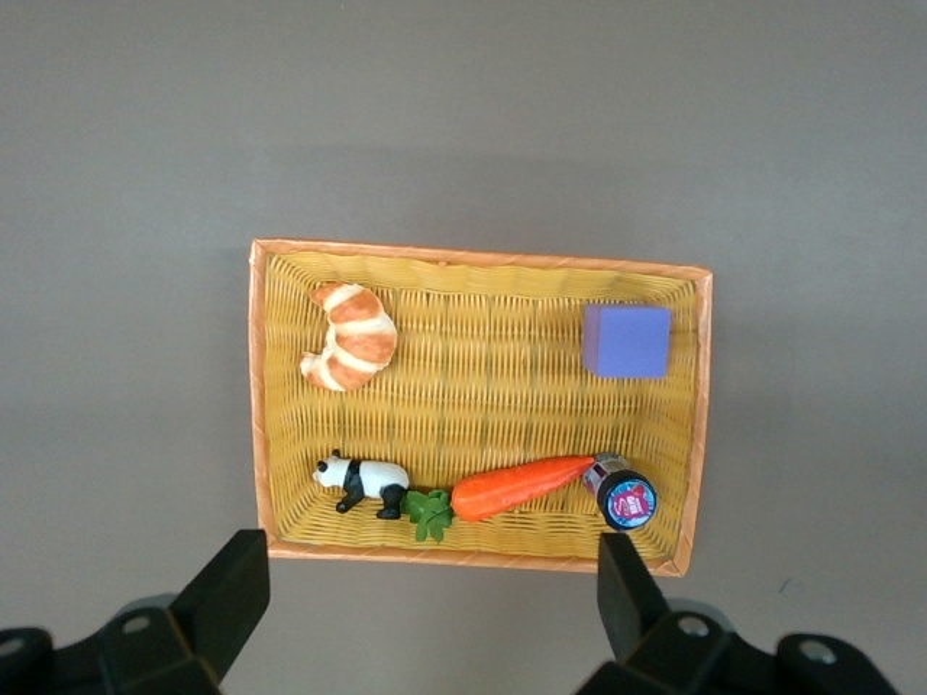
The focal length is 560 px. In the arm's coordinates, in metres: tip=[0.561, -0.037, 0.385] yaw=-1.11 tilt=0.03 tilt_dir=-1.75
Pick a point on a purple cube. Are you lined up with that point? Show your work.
Purple cube: pixel (626, 336)
Where the gripper would land: (449, 376)
Offset right in the image ≈ 0.153 m
Offset up in the image ≈ 0.040 m
Image right, in the arm's axes = (cos(yaw), sin(yaw)) = (cos(-1.11), sin(-1.11)) = (0.445, -0.896)
Image up, in the arm's axes = (-sin(yaw), cos(yaw)) = (0.896, 0.445)
Move = offset right · image right + offset up · image up = 0.153 · (0.445, -0.896) + 0.040 · (0.896, 0.445) = (0.104, -0.119) m
New position = tip + move = (0.561, -0.037) + (0.104, -0.119) = (0.665, -0.156) m
Length of the move = √(0.104² + (-0.119)²) = 0.158 m
Lined up (within 0.02 m)? 0.158 ≥ 0.02, so no
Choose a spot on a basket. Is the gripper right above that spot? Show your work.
Basket: pixel (484, 390)
Where the gripper would land: (449, 376)
Offset right in the image ≈ 0.034 m
Offset up in the image ≈ -0.015 m
Image right, in the arm's axes = (cos(yaw), sin(yaw)) = (cos(-1.11), sin(-1.11)) = (0.445, -0.896)
Image up, in the arm's axes = (-sin(yaw), cos(yaw)) = (0.896, 0.445)
Move = offset right · image right + offset up · image up = 0.034 · (0.445, -0.896) + (-0.015) · (0.896, 0.445) = (0.002, -0.037) m
New position = tip + move = (0.561, -0.037) + (0.002, -0.037) = (0.563, -0.074) m
Length of the move = √(0.002² + (-0.037)²) = 0.037 m
Lined up (within 0.02 m)? 0.037 ≥ 0.02, so no
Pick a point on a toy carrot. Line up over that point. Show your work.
Toy carrot: pixel (481, 495)
Where the gripper would land: (449, 376)
Offset right in the image ≈ 0.028 m
Offset up in the image ≈ -0.110 m
Image right, in the arm's axes = (cos(yaw), sin(yaw)) = (cos(-1.11), sin(-1.11)) = (0.445, -0.896)
Image up, in the arm's axes = (-sin(yaw), cos(yaw)) = (0.896, 0.445)
Move = offset right · image right + offset up · image up = 0.028 · (0.445, -0.896) + (-0.110) · (0.896, 0.445) = (-0.086, -0.074) m
New position = tip + move = (0.561, -0.037) + (-0.086, -0.074) = (0.475, -0.111) m
Length of the move = √((-0.086)² + (-0.074)²) = 0.113 m
Lined up to begin with (within 0.02 m)? 0.113 ≥ 0.02, so no
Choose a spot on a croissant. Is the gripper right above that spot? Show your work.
Croissant: pixel (358, 351)
Where the gripper would land: (449, 376)
Offset right in the image ≈ -0.078 m
Offset up in the image ≈ 0.032 m
Image right, in the arm's axes = (cos(yaw), sin(yaw)) = (cos(-1.11), sin(-1.11)) = (0.445, -0.896)
Image up, in the arm's axes = (-sin(yaw), cos(yaw)) = (0.896, 0.445)
Move = offset right · image right + offset up · image up = -0.078 · (0.445, -0.896) + 0.032 · (0.896, 0.445) = (-0.006, 0.084) m
New position = tip + move = (0.561, -0.037) + (-0.006, 0.084) = (0.555, 0.047) m
Length of the move = √((-0.006)² + 0.084²) = 0.084 m
Lined up (within 0.02 m)? 0.084 ≥ 0.02, so no
